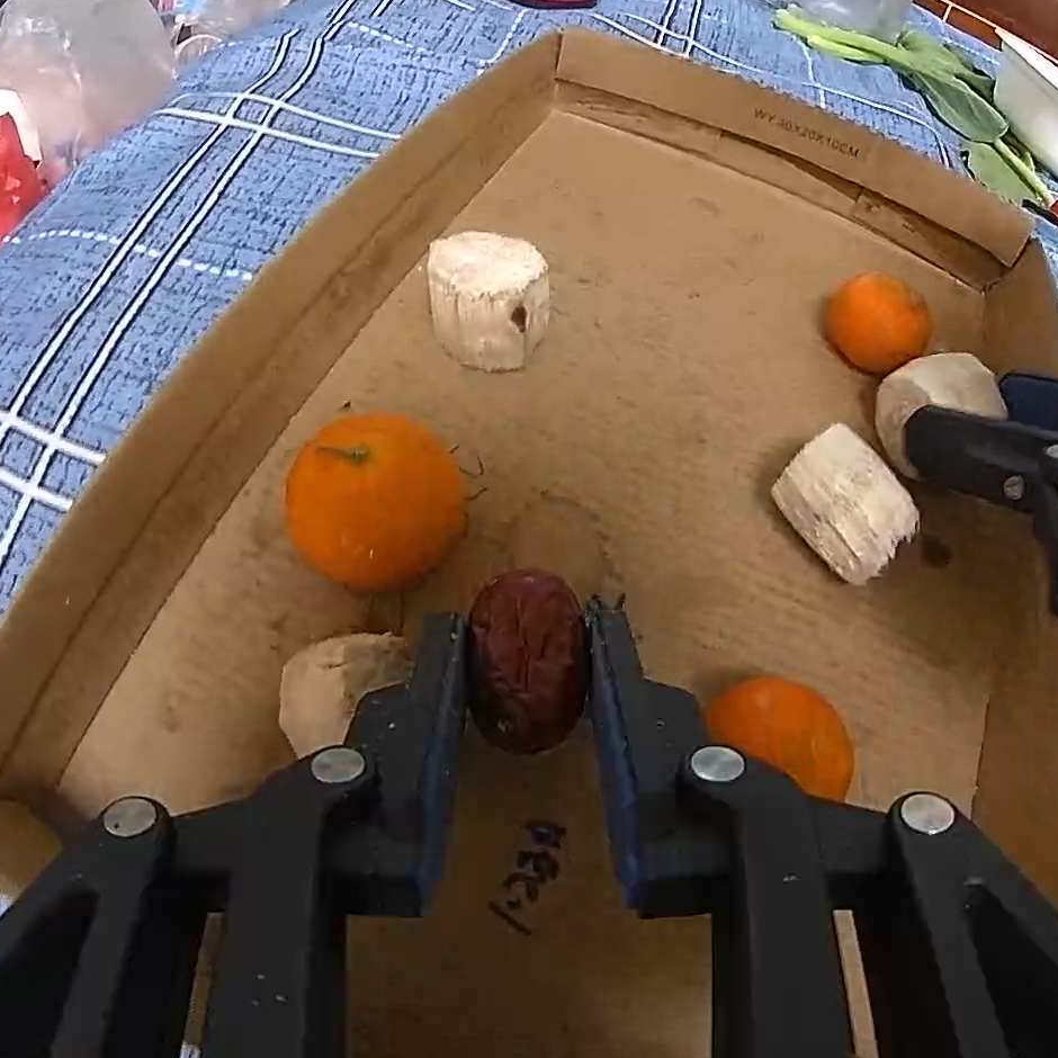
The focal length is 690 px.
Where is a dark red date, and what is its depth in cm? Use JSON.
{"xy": [529, 661], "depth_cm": 10.9}
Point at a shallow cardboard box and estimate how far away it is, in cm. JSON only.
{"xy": [352, 278], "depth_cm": 17.3}
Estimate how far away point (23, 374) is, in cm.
15.4
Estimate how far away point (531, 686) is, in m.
0.108
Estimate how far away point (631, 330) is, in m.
0.192
